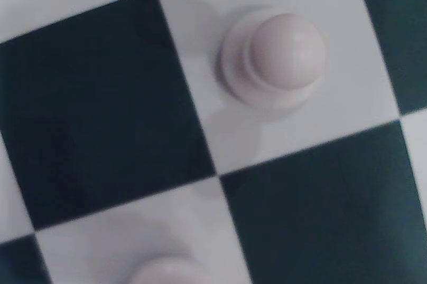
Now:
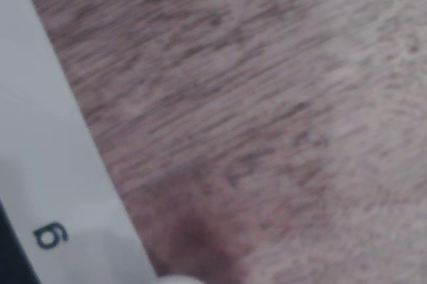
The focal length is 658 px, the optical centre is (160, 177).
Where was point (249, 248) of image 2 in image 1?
out of view
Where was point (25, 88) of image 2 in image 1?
out of view
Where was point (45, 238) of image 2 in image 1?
out of view
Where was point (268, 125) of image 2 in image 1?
out of view
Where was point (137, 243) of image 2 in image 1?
out of view
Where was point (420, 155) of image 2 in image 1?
out of view
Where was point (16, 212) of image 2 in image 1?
out of view
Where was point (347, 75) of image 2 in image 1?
out of view
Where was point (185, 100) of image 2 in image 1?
out of view
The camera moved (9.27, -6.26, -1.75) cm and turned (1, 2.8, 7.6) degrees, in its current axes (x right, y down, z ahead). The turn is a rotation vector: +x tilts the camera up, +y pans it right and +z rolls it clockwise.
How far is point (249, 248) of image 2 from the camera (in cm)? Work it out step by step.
Match in image 1: out of view, so can't triangulate
Depth by eye ≈ 13.4 cm
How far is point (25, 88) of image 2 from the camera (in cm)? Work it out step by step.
Match in image 1: out of view, so can't triangulate
Depth by eye ≈ 13.0 cm
